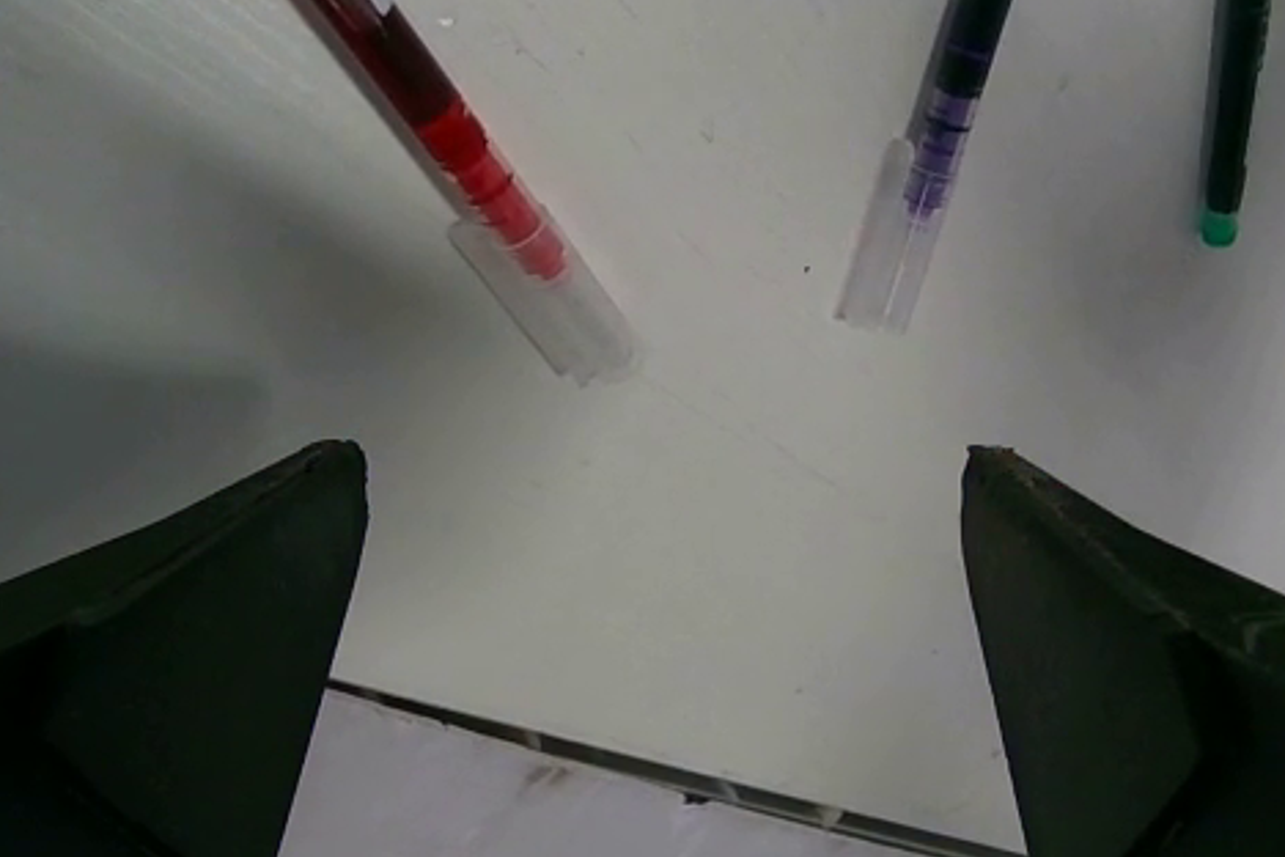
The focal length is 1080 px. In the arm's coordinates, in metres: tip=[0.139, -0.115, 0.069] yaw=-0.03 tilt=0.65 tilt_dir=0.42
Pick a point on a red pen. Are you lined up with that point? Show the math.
Red pen: pixel (517, 251)
Where the gripper would land, going straight down: (475, 278)
Error right in the picture: about 0.007 m
Error up in the picture: about 0.006 m
Picture right, in the arm's axes = (cos(yaw), sin(yaw)) = (cos(-0.03), sin(-0.03)) = (1.000, -0.030)
Picture up, in the arm's axes = (-sin(yaw), cos(yaw)) = (0.030, 1.000)
Move = error right * picture right + error up * picture up = 0.007 * (1.000, -0.030) + 0.006 * (0.030, 1.000) = (0.007, 0.006) m
New position = tip + move = (0.139, -0.115) + (0.007, 0.006) = (0.146, -0.109) m
Distance to move = sqrt(0.007^2 + 0.006^2) = 0.009 m
Lined up (within 0.02 m)? 0.009 < 0.02, so yes
